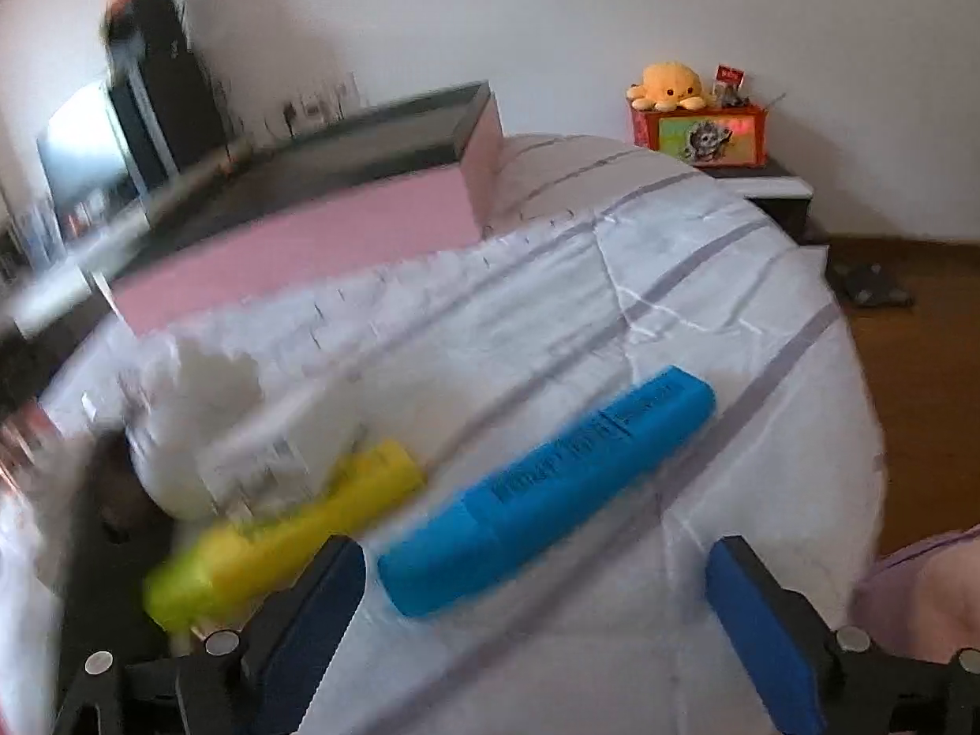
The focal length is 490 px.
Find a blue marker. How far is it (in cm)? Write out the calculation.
Location: (550, 496)
Endpoints: (524, 456), (575, 529)
Span in pixels = sqrt((575 - 524)^2 + (529 - 456)^2) = 89 px
Physical span: about 2.2 cm
Distance from the camera = focal length * physical span / span in pixels = 490 * 2.2 / 89 = 12.1 cm
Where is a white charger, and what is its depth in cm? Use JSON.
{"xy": [282, 453], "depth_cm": 11.9}
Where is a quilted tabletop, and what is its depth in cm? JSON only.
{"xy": [621, 702], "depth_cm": 8.9}
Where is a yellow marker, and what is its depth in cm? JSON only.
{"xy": [289, 544], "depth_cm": 12.1}
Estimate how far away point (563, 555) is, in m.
0.115
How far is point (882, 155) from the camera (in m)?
1.109
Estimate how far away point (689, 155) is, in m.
1.022
